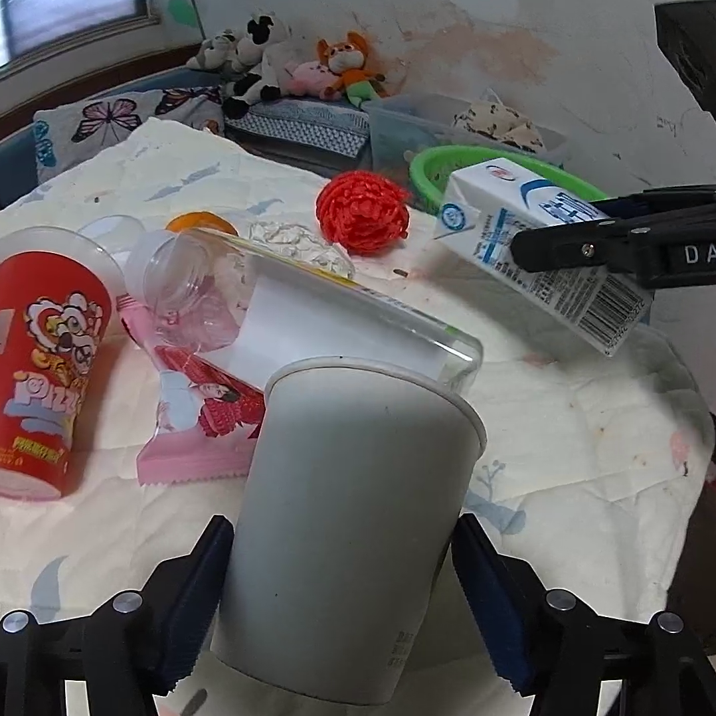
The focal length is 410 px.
- After turning the printed photo 180 degrees, which side of the white paper cup at x=365, y=455 is the red cup at x=55, y=284 on, left or right?
a. right
b. left
- a
- Listing them right to left as the camera sees them, which should I name first, the white paper cup at x=365, y=455 or the red cup at x=55, y=284?
a. the red cup
b. the white paper cup
- b
